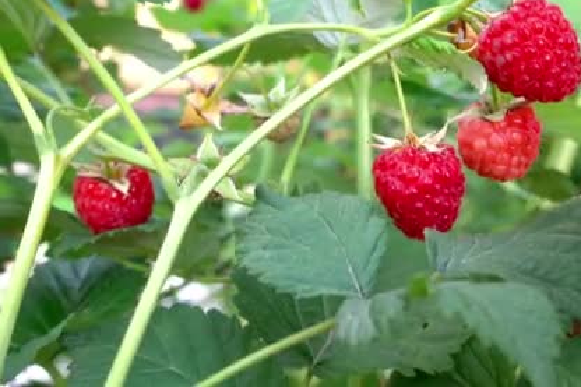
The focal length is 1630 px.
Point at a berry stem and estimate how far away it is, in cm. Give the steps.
Position in the image: (401, 98)
Edge pixels: (391, 57), (409, 134)
Size in the image = √((409 - 391)² + (134 - 57)²) = 79 px
Real size ≈ 1.7 cm
Distance from the camera = focal length × real size / size in the image = 1630 × 1.7 / 79 = 35.1 cm
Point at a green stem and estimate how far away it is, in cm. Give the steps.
Position in the image: (197, 63)
Edge pixels: (60, 152), (368, 30)
Size in the image = √((368 - 60)² + (152 - 30)²) = 331 px
Real size ≈ 6.6 cm
Distance from the camera = focal length × real size / size in the image = 1630 × 6.6 / 331 = 32.5 cm
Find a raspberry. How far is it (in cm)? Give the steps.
Position in the image: (532, 52)
Edge pixels: (493, 18), (574, 88)
Size in the image = √((574 - 493)² + (88 - 18)²) = 107 px
Real size ≈ 2.2 cm
Distance from the camera = focal length × real size / size in the image = 1630 × 2.2 / 107 = 33.5 cm
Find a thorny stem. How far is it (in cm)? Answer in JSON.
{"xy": [105, 83], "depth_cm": 33.0}
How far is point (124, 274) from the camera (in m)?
0.401
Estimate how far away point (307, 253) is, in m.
0.324
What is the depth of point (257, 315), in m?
0.350
